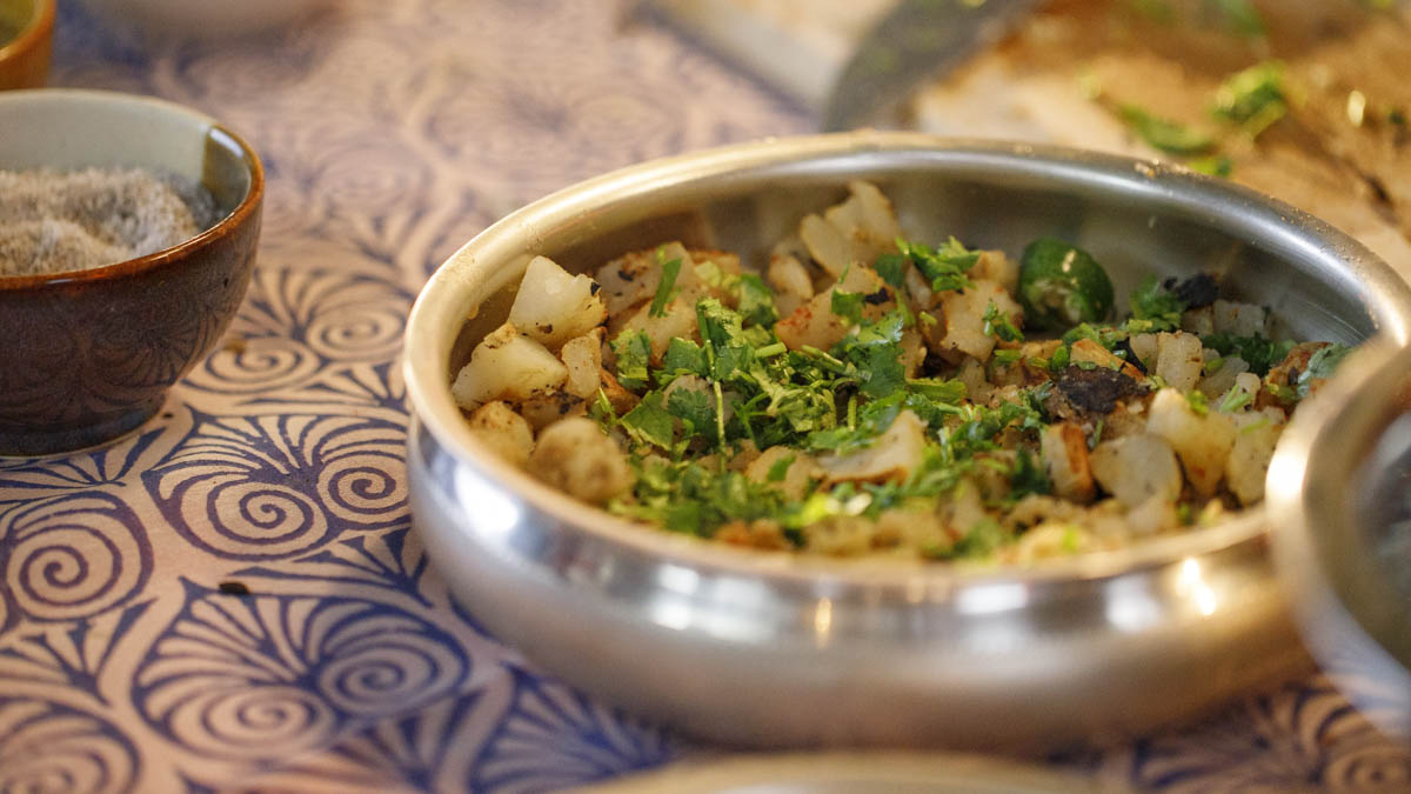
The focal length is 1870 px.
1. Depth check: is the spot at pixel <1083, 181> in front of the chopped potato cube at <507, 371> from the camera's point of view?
no
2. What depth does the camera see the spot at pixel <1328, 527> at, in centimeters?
29.9
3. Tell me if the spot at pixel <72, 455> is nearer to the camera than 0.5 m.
yes
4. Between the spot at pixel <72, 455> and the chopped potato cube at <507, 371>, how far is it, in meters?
0.094
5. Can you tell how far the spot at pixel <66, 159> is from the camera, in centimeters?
41.3
